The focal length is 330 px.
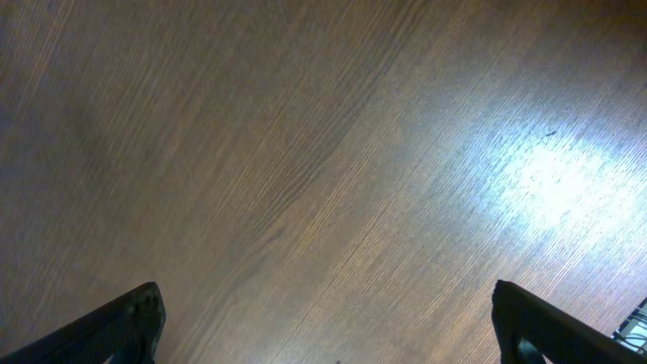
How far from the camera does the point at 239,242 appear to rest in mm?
342

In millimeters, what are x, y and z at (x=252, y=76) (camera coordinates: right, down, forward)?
(-65, -99, 309)

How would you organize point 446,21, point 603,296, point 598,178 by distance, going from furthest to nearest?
point 603,296, point 598,178, point 446,21

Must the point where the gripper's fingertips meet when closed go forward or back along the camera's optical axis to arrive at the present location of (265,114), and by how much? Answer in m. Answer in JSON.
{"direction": "forward", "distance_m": 0.222}

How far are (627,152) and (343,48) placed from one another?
0.30m

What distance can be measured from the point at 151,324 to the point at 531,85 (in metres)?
0.36

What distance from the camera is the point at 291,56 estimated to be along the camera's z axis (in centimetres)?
30.6

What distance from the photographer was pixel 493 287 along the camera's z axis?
35.2cm

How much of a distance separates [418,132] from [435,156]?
0.03 metres

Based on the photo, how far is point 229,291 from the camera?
13.91 inches

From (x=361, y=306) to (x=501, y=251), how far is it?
160 millimetres

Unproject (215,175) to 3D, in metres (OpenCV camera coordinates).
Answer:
(-0.105, -0.005, 0.328)

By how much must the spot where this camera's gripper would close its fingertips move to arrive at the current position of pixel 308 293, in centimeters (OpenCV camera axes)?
(-1.2, 8.7, 25.9)

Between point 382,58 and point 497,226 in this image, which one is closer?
point 382,58

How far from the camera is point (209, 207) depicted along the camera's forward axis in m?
0.34

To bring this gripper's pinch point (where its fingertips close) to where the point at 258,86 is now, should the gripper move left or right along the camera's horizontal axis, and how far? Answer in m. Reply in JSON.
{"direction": "left", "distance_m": 0.059}

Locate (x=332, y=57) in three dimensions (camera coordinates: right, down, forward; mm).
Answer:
(11, -115, 306)

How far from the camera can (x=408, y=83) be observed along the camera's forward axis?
31.0cm

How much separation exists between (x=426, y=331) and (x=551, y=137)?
0.791 ft

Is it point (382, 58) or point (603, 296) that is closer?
point (382, 58)

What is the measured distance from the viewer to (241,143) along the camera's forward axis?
322 millimetres

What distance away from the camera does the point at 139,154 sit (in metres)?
0.32

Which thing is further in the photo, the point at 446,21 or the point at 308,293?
the point at 308,293

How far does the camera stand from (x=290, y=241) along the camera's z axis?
0.34 m

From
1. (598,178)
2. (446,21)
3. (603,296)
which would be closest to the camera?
(446,21)

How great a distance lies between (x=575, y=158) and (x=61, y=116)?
1.671ft

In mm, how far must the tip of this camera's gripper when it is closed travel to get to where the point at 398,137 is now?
251
